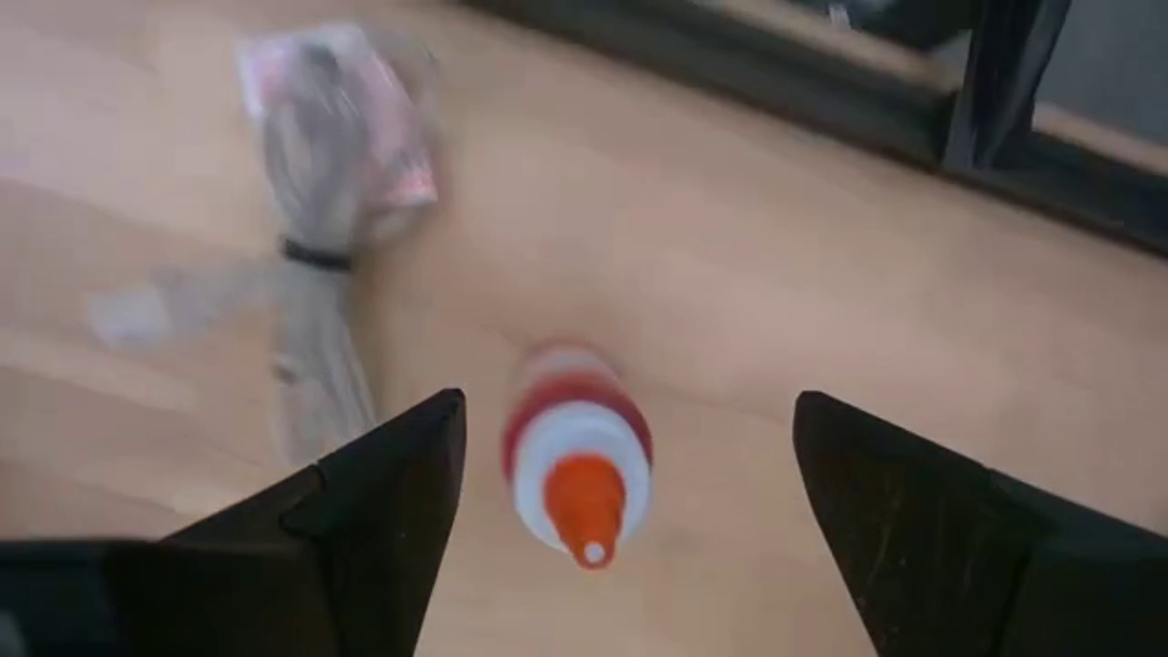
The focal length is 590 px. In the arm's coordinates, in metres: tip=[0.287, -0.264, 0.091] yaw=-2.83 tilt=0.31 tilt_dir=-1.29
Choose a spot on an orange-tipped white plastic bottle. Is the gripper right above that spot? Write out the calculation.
Orange-tipped white plastic bottle: pixel (577, 444)
Spot straight below the gripper: (634, 419)
Gap right in the image: about -0.012 m
Gap up in the image: about -0.005 m
Image right, in the arm's axes = (cos(yaw), sin(yaw)) = (cos(-2.83), sin(-2.83)) = (-0.952, -0.307)
Image up, in the arm's axes = (-sin(yaw), cos(yaw)) = (0.307, -0.952)
Move = gap right * image right + gap up * image up = -0.012 * (-0.952, -0.307) + (-0.005) * (0.307, -0.952) = (0.010, 0.008) m
Goal = tip + move = (0.287, -0.264) + (0.010, 0.008) = (0.297, -0.256) m
Length of the move = sqrt(0.010^2 + 0.008^2) = 0.013 m
Lined up (within 0.02 m)? 0.013 < 0.02, so yes
